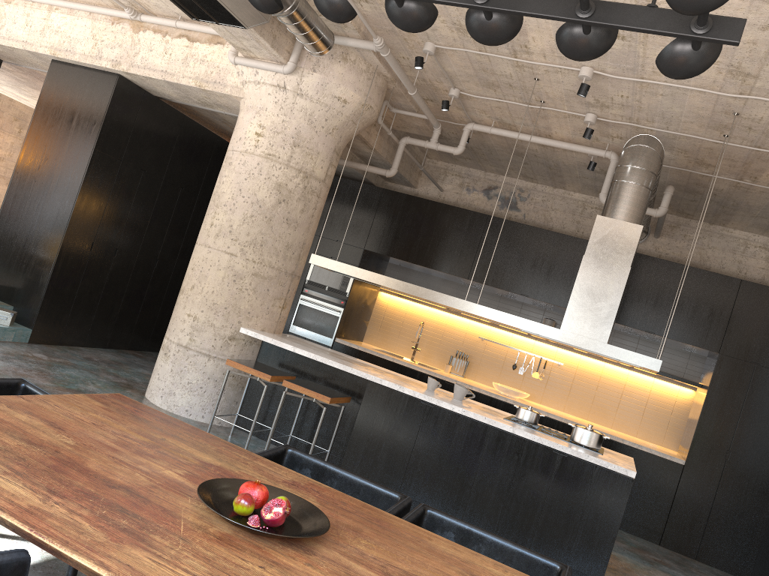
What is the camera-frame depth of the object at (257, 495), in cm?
211.6
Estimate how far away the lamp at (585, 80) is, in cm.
518.4
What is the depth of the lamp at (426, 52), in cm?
569.2
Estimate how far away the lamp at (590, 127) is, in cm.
608.1
